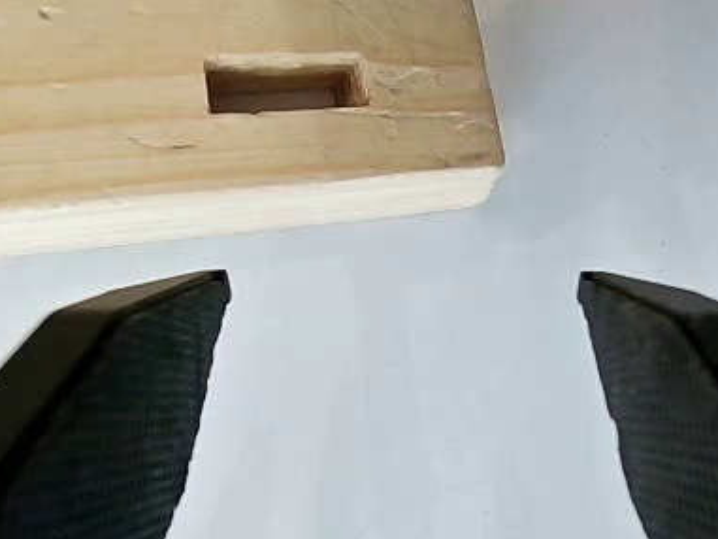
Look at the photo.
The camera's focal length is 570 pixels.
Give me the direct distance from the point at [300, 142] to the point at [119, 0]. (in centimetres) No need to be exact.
Close to 5cm.
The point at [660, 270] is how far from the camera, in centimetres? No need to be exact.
Close to 16cm.
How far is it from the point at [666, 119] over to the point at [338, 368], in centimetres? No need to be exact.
Roughly 13cm.
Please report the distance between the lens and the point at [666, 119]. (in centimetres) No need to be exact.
17cm.
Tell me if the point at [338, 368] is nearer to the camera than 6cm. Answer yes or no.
No.
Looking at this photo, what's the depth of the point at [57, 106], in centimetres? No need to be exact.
It's about 12cm away.
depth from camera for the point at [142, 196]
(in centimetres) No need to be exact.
12cm or so.
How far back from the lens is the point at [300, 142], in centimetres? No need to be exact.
I'd say 13cm.
